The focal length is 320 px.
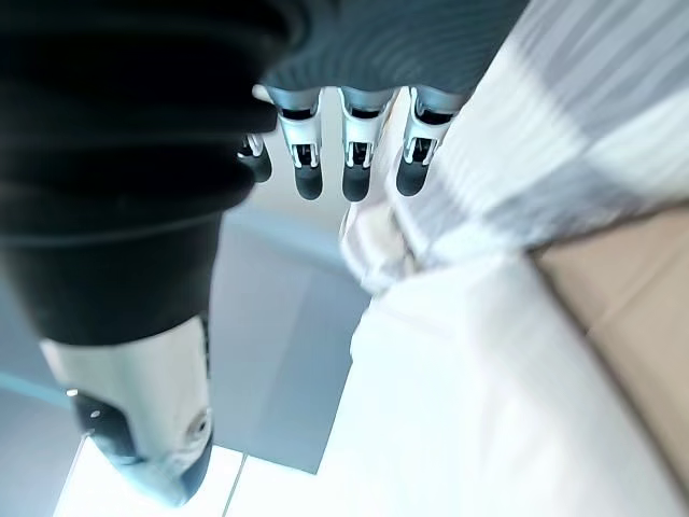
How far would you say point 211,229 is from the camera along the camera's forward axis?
2.61 inches

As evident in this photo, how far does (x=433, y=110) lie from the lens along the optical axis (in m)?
0.11

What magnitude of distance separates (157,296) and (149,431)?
1.35 inches

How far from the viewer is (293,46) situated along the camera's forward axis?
60 millimetres

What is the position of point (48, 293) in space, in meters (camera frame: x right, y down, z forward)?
(-0.051, 0.004, 0.057)

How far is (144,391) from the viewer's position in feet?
0.23

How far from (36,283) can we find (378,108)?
121 millimetres

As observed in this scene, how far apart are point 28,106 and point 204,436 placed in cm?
8.7

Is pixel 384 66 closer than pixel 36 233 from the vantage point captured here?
No

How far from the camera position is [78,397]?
0.07 metres

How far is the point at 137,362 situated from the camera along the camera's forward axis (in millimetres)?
68

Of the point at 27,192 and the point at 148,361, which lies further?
the point at 148,361

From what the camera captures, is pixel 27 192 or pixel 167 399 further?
pixel 167 399

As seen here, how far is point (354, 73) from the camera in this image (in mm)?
75

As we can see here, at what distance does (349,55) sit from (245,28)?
27mm

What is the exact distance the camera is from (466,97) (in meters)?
0.10

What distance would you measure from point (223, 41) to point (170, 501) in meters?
0.12

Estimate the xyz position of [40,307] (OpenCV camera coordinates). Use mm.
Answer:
(-54, 7, 59)

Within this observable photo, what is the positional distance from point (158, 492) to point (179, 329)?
57mm

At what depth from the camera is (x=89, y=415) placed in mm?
70

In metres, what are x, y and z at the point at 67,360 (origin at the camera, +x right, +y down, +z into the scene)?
(-0.054, 0.018, 0.065)
